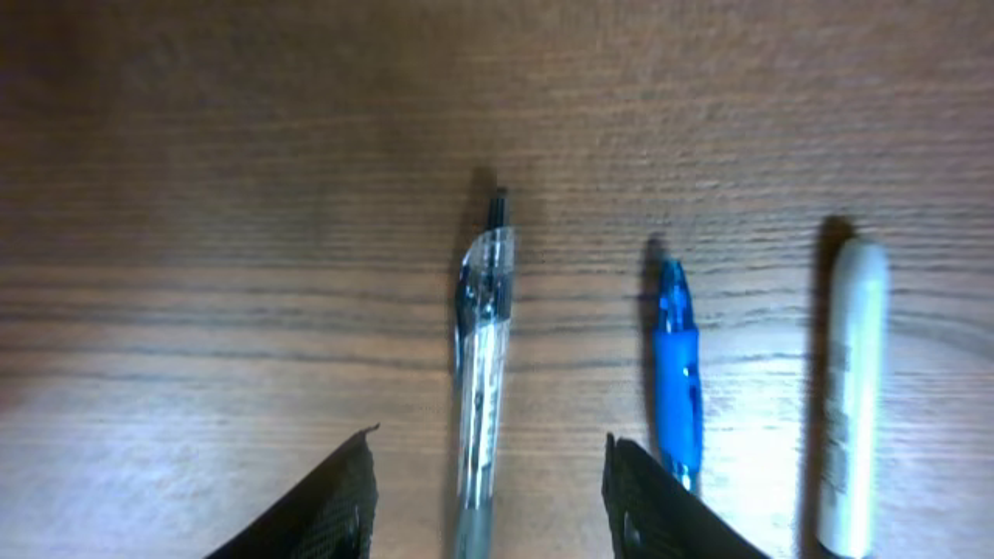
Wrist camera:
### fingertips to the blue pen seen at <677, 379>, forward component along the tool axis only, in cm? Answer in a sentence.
The blue pen seen at <677, 379> lies ahead of the gripper tips, along the gripper axis, by 3.4 centimetres.

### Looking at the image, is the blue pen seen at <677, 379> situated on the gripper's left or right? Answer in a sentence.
Relative to the end effector, the blue pen seen at <677, 379> falls on the right.

